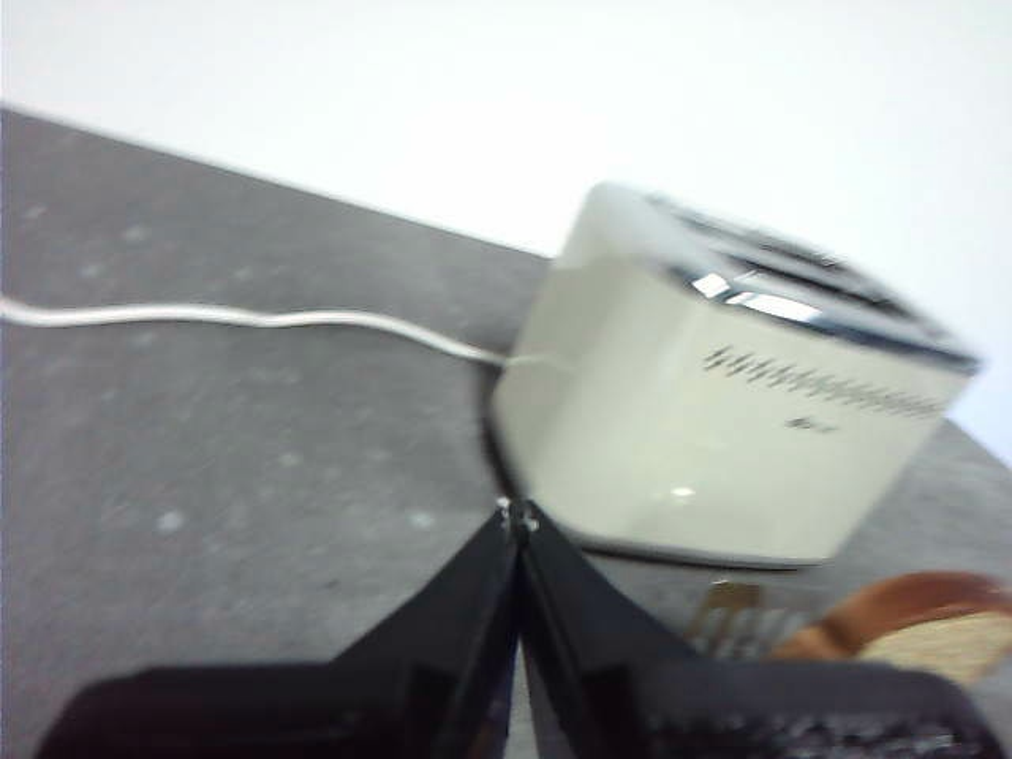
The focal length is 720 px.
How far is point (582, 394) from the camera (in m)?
0.378
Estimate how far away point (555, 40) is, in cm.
74.7
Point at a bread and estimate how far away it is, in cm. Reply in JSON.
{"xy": [943, 623], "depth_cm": 25.1}
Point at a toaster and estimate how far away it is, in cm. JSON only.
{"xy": [715, 394], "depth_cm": 36.1}
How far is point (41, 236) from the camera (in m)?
0.491
